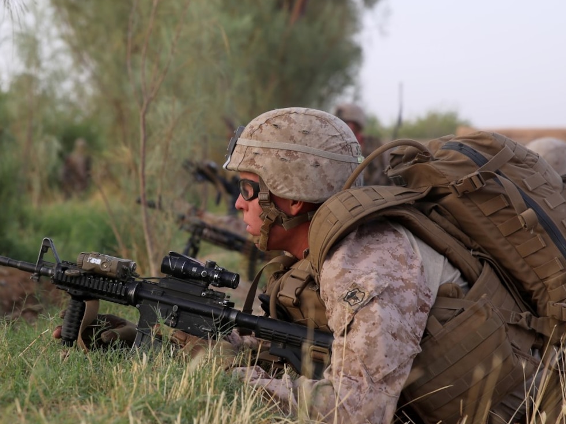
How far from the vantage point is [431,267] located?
2.75m

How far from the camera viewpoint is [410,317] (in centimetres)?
259

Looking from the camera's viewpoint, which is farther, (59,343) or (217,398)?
(59,343)

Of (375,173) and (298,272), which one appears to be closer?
(298,272)

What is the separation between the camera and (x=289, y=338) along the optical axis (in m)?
2.86

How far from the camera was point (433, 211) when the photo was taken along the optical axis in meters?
2.93

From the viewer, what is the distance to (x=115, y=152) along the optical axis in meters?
8.07

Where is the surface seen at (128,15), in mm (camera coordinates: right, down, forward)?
(-2587, -3293, 12494)

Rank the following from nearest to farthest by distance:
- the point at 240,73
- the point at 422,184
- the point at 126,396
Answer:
the point at 126,396 → the point at 422,184 → the point at 240,73

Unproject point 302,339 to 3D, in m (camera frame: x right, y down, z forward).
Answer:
(0.07, 0.47, 2.82)

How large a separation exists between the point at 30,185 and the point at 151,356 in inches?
382

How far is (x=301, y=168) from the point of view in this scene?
9.66ft

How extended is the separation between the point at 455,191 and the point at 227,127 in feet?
21.5

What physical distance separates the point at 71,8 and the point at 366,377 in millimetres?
12867

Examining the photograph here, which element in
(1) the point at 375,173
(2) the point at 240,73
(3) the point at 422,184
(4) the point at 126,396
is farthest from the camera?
(2) the point at 240,73

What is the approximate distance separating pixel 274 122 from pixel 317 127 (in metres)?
0.17

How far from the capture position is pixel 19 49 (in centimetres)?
1244

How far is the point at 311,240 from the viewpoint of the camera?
2.72 metres

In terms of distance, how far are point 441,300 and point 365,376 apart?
418mm

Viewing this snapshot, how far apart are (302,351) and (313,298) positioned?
204 mm

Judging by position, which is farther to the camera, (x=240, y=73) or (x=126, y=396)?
(x=240, y=73)

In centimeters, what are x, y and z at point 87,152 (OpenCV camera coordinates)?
(-411, -126, 1571)

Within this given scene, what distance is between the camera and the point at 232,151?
124 inches
